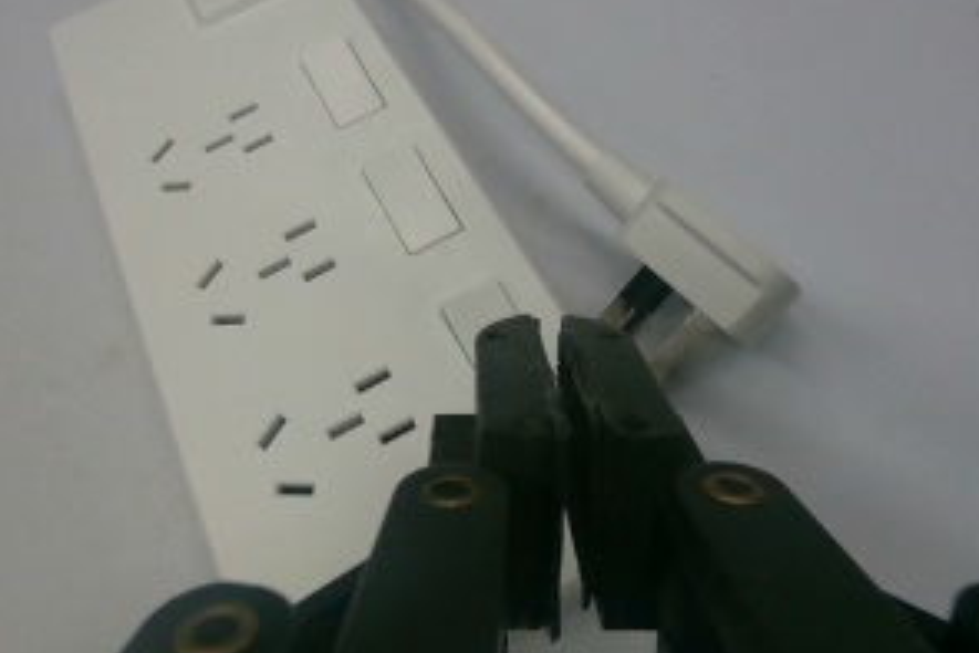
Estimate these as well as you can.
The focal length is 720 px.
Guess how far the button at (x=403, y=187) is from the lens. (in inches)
~6.7 inches
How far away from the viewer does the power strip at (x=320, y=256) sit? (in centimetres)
~16.6 centimetres
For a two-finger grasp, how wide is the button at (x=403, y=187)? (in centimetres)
~1.4 centimetres
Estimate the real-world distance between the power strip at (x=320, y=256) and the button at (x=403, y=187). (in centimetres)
~2.6 centimetres
